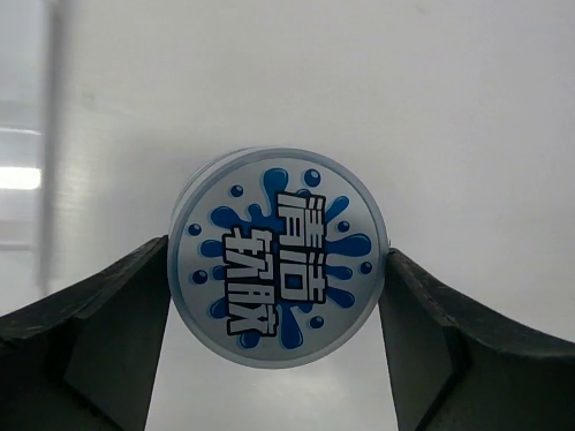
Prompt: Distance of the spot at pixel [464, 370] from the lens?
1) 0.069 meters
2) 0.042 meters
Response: 1) 0.069 meters

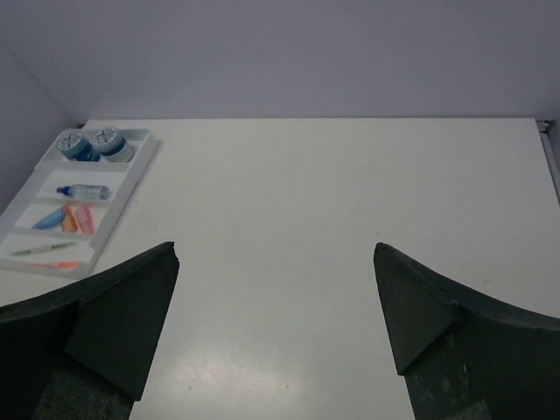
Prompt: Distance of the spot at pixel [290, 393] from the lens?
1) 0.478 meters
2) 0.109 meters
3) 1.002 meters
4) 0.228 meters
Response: 1) 0.478 meters

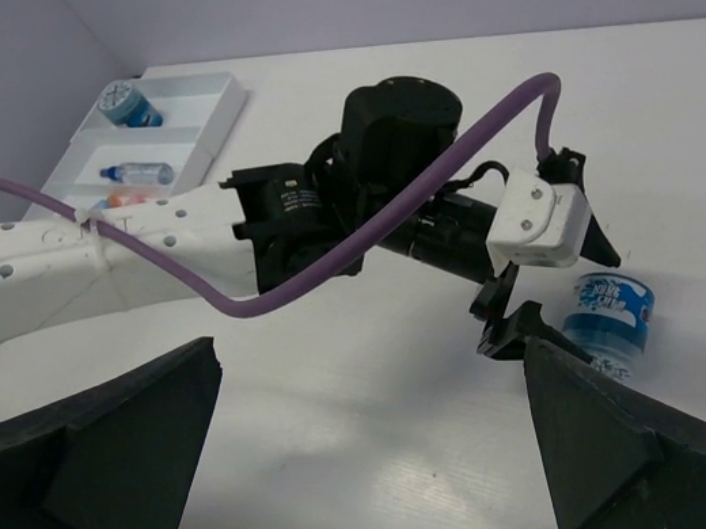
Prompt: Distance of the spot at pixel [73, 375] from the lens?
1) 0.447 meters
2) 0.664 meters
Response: 2) 0.664 meters

